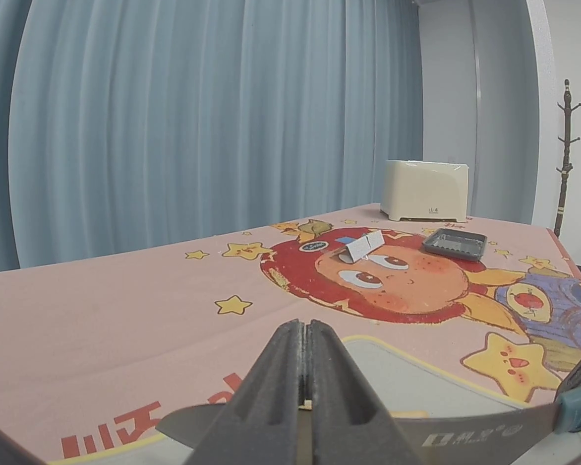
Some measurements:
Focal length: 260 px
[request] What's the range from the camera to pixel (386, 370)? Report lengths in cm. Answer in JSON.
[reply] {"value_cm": 17.5}
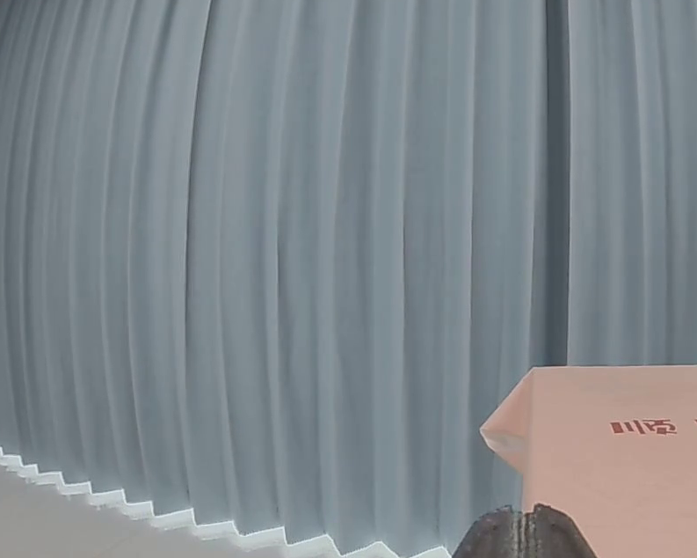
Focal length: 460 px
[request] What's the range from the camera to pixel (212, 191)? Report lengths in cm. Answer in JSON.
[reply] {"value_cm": 157.1}
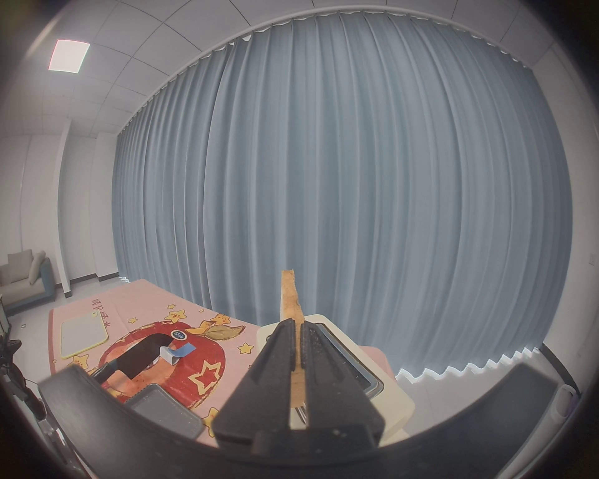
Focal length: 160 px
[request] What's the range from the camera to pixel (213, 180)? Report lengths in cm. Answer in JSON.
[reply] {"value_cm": 102.8}
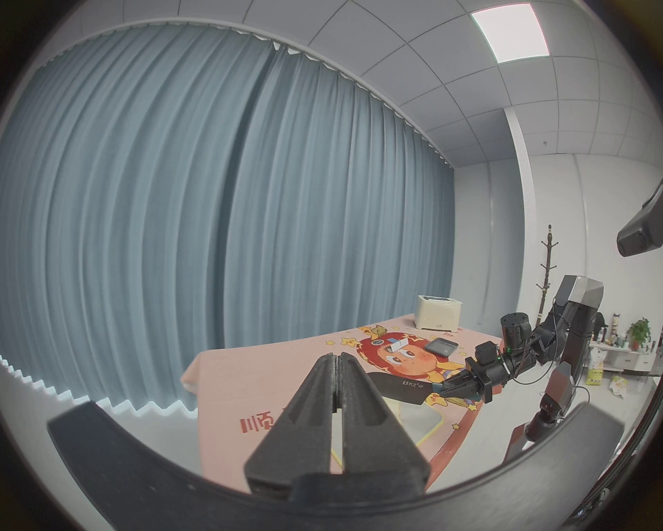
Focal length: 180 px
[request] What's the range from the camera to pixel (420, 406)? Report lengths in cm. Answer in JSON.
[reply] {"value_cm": 32.8}
